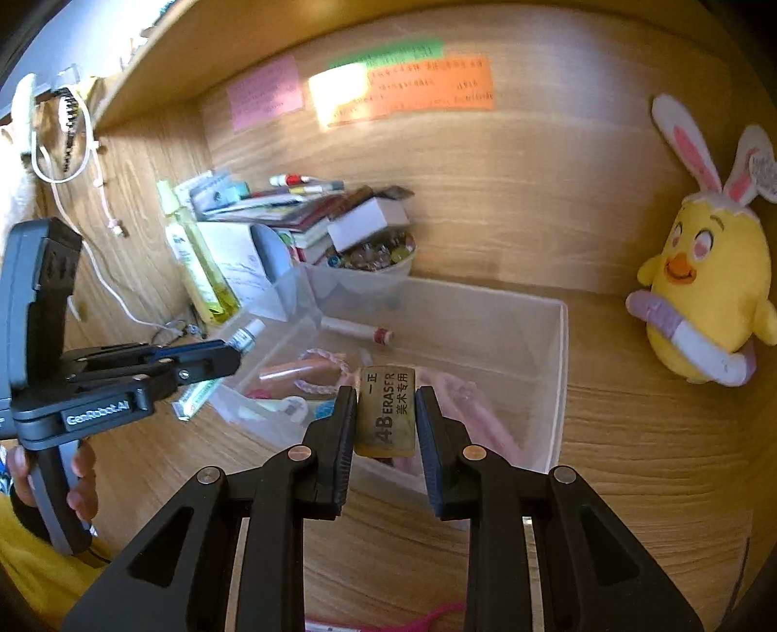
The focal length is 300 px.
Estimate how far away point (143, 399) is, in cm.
10.0
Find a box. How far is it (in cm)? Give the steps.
Position in the image: (379, 214)
Opposite edges: (360, 204), (372, 235)
Span in pixels = sqrt((372 - 360)^2 + (235 - 204)^2) = 33 px
Actual span ≈ 3.6 cm
Distance from the camera = focal length * actual span / span in pixels = 300 * 3.6 / 33 = 32.7 cm
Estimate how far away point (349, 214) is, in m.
0.311
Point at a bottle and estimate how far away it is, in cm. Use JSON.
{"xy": [214, 301], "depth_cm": 35.3}
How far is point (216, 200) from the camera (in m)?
0.387
